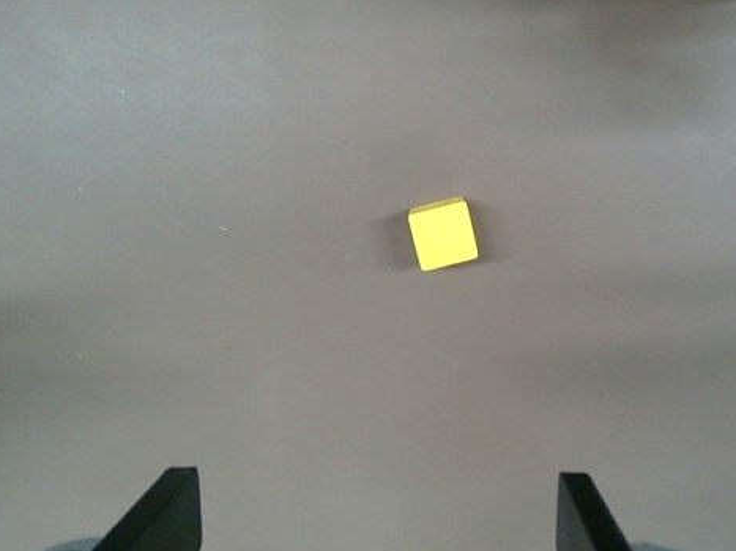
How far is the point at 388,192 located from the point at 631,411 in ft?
1.042

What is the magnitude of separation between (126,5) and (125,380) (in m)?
0.340

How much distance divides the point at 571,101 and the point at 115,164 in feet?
1.336

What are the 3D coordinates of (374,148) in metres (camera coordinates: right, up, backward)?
(0.006, 0.112, -0.540)

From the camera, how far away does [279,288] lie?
22.68 inches

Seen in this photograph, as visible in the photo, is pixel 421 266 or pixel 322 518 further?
pixel 322 518

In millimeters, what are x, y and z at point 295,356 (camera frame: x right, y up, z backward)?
(-68, -77, -590)

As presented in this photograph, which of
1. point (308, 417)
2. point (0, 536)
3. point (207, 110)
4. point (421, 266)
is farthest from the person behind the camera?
point (0, 536)

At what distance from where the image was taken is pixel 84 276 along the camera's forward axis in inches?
23.17

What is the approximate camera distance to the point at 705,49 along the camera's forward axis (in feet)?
1.632

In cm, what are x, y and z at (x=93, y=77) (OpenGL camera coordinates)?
(-23.6, 17.2, -54.6)

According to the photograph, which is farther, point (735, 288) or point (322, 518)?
point (322, 518)

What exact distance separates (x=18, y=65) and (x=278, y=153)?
0.234m

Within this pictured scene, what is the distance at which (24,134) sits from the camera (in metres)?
0.562

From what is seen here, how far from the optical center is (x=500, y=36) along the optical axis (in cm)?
51.0

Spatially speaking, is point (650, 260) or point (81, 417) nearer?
point (650, 260)

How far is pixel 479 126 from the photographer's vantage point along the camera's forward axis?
1.734 feet

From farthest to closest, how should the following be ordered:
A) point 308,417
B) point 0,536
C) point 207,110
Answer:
1. point 0,536
2. point 308,417
3. point 207,110

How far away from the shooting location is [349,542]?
0.632 metres

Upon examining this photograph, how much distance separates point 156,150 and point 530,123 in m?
0.331

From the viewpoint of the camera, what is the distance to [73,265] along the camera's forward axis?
587mm

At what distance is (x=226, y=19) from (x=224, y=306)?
25.4 cm

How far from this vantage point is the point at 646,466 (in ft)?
1.928
